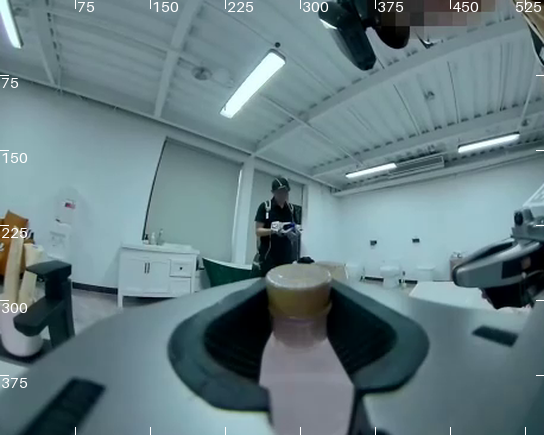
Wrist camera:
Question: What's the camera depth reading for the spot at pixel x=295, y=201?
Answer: 4.30 metres.

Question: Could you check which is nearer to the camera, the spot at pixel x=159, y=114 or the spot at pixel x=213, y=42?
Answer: The spot at pixel x=213, y=42.

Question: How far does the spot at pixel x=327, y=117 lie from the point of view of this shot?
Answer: 2.32 metres.

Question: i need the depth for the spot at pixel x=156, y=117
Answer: 2.28 metres.

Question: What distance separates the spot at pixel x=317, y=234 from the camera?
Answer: 4.53 metres.

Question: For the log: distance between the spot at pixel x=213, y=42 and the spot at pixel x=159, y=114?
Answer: 1.45 metres.

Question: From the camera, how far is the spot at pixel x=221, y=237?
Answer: 3.26 metres.

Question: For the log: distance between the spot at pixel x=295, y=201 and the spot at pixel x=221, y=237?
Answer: 1.95 metres.

